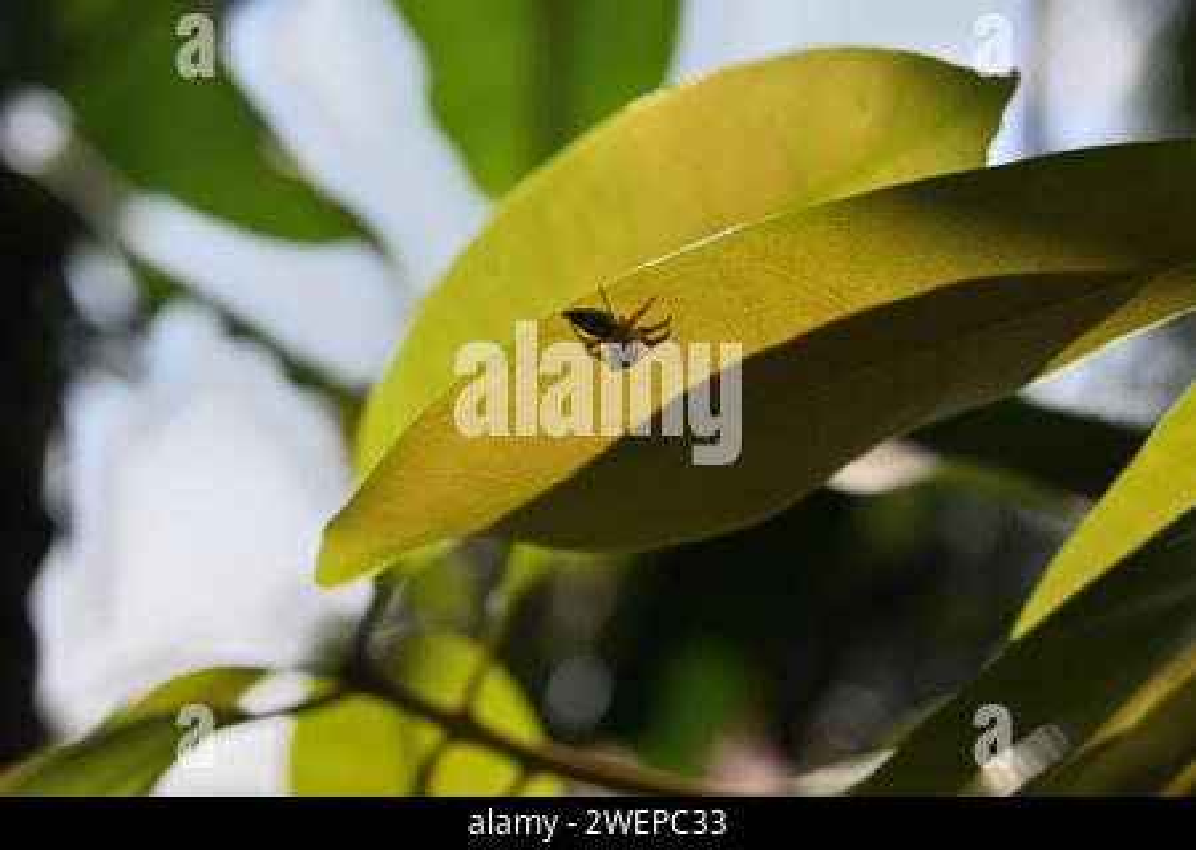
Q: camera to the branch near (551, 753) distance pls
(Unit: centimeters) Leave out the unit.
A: 33.7
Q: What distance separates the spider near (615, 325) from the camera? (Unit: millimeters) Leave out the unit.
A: 285
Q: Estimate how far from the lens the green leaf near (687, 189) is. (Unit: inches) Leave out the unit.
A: 12.9
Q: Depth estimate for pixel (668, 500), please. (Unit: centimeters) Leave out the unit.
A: 28.8
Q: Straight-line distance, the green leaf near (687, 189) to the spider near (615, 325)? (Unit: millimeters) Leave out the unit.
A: 48
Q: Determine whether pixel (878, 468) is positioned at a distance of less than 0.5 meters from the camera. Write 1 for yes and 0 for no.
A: 1
